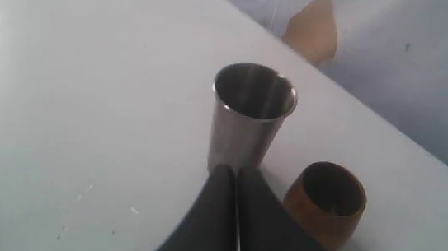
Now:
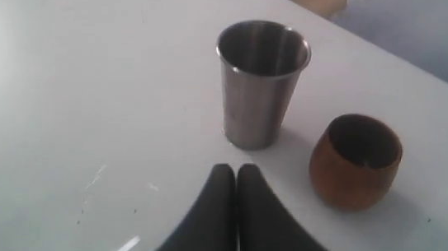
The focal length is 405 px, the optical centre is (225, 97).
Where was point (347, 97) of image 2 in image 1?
[325, 143]
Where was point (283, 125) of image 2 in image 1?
[262, 164]
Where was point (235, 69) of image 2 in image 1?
[226, 107]
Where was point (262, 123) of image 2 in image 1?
[244, 160]
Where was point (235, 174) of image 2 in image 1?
on the gripper
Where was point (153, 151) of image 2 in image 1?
[137, 173]
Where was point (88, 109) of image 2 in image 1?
[80, 123]
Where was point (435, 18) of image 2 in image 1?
[414, 80]
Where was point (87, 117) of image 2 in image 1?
[78, 131]
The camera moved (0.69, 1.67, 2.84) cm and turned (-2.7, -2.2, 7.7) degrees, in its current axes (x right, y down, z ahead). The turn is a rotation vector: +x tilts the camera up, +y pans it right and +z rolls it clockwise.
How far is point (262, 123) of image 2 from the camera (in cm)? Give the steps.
In image 1: (244, 160)
Lens distortion: small
Corrected for the turn = (244, 160) rotated by (2.7, 2.2, -7.7) degrees = (266, 137)
Disparity in y = 137 − 123 = 14 px
Pixels from centre = 137 − 97 = 40 px
Depth = (focal length × move down − pixels from centre × move ahead) / disparity = (405 × 1.67 − 40 × 2.84) / 14 = (676.35 − 113.6) / 14 = 562.75 / 14 = 40.2 cm
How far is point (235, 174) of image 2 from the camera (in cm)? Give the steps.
In image 1: it moves with the camera, so can't triangulate
Depth ≈ 10.8 cm
